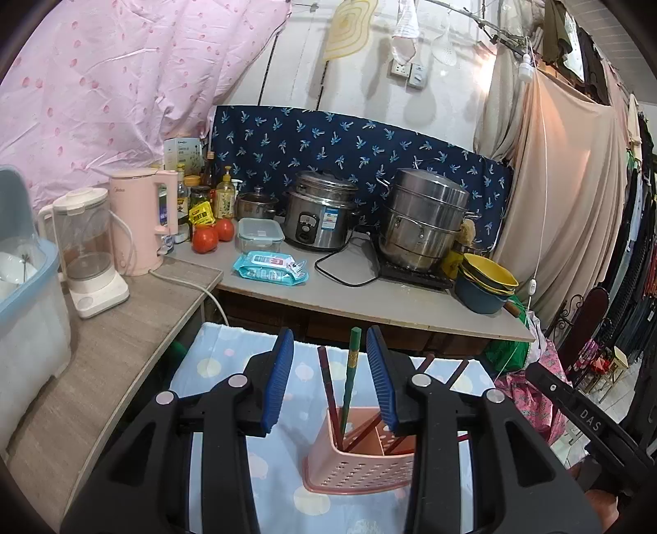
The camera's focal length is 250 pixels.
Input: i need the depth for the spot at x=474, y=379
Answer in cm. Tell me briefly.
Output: The camera sees the spot at x=474, y=379 at a depth of 49.9 cm.
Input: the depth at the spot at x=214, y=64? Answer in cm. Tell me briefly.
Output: From the lens, the spot at x=214, y=64 is about 66.9 cm away.
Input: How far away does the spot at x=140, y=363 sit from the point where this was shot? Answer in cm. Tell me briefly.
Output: Seen from the camera, the spot at x=140, y=363 lies at a depth of 29.8 cm.
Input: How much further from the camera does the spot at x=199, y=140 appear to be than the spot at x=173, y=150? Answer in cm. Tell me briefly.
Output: With the spot at x=173, y=150 set to zero depth, the spot at x=199, y=140 sits at 17.5 cm.
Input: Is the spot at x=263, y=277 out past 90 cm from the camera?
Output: No
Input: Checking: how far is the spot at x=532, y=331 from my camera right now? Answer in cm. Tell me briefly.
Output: The distance between the lens and the spot at x=532, y=331 is 83.4 cm.
